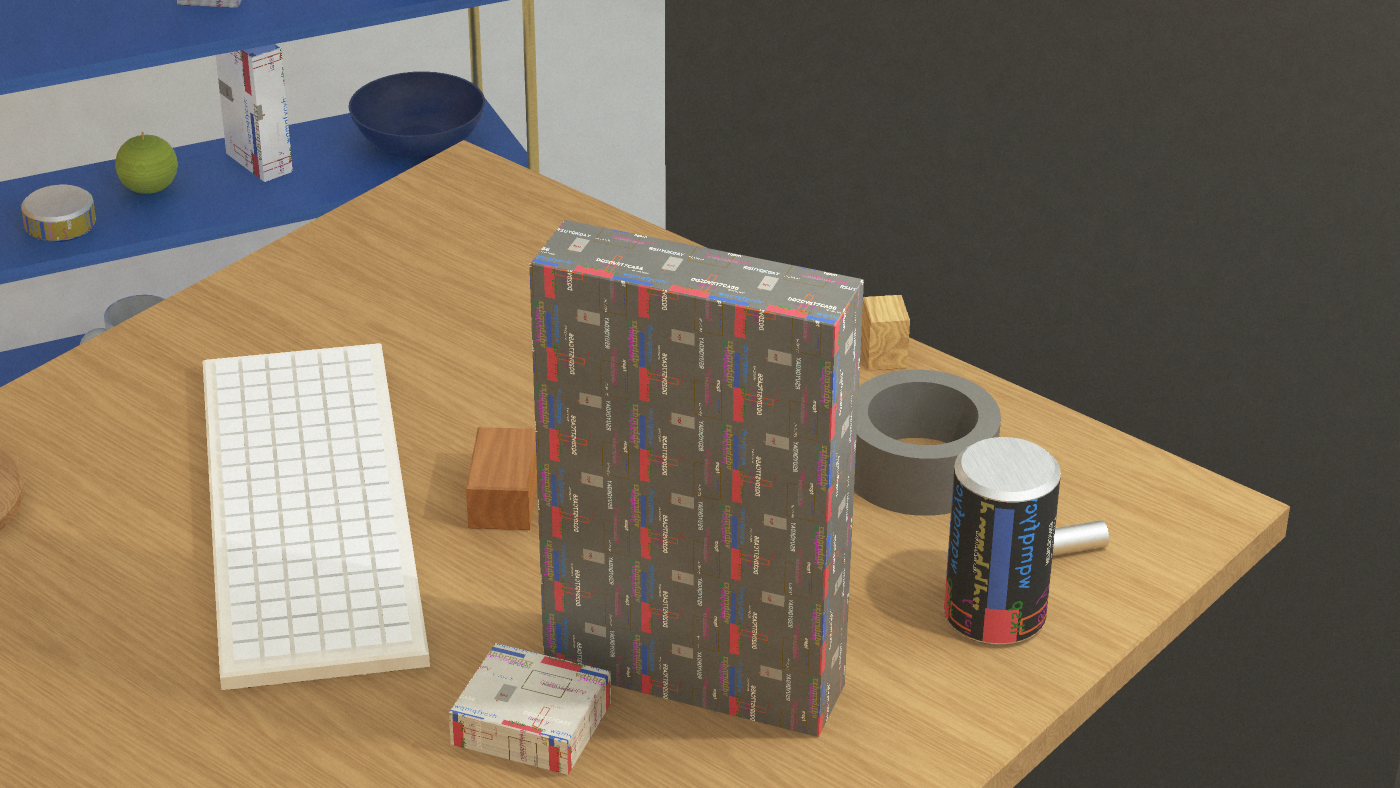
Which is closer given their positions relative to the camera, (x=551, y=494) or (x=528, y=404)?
(x=551, y=494)

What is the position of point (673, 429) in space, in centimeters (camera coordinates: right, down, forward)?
(-1.5, 2.1, 155.6)

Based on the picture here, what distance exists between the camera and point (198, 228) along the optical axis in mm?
3257

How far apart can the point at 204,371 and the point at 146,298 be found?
1478 mm

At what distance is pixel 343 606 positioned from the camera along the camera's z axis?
1722 millimetres

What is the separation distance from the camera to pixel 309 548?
177.2 cm

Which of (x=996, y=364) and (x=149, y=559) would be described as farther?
(x=996, y=364)

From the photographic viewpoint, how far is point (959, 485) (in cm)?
166.9

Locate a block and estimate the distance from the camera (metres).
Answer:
(502, 479), 1.805 metres

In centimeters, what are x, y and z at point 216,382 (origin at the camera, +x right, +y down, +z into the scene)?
(-34.7, -0.8, 193.5)

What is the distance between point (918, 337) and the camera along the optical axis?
240.1 cm

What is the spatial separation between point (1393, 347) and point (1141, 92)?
0.913 ft

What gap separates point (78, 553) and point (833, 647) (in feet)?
1.712

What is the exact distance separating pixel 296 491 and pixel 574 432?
315mm

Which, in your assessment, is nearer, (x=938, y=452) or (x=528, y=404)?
(x=938, y=452)

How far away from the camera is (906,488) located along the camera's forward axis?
182.1 centimetres

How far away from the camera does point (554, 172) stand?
3898 mm

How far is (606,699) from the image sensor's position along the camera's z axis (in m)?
1.660
